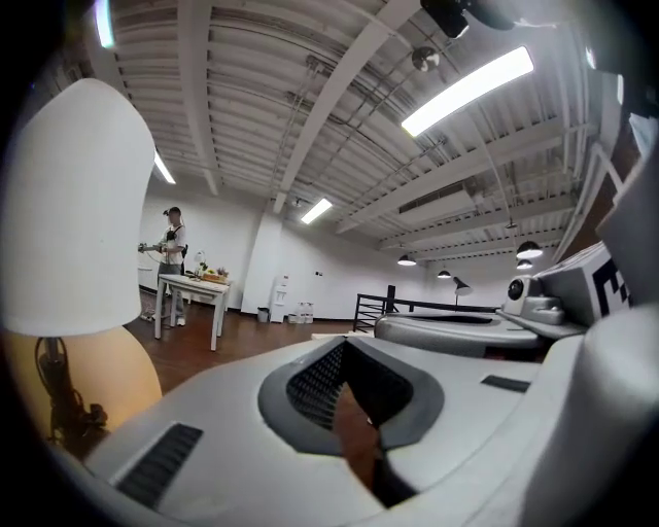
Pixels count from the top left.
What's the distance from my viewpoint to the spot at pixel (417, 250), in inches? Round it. 218 inches
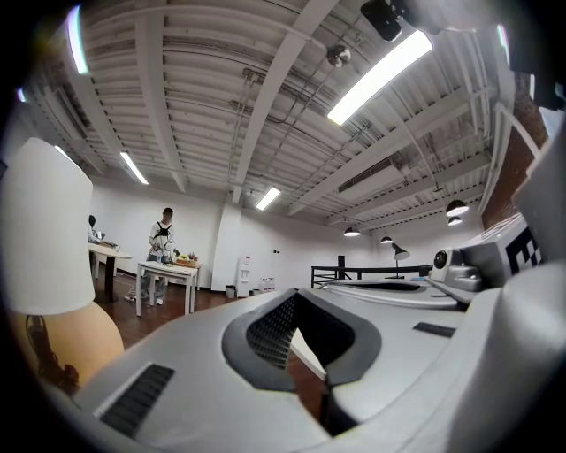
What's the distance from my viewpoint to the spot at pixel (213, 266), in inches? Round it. 118 inches
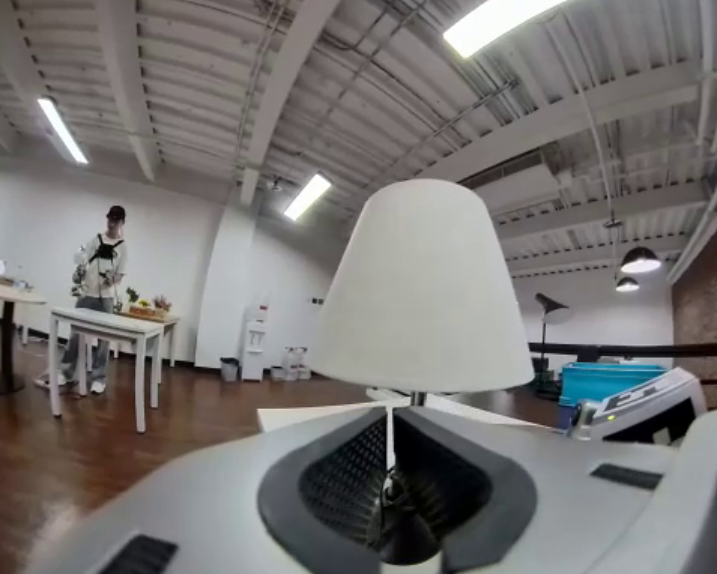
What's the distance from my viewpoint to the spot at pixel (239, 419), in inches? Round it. 67 inches
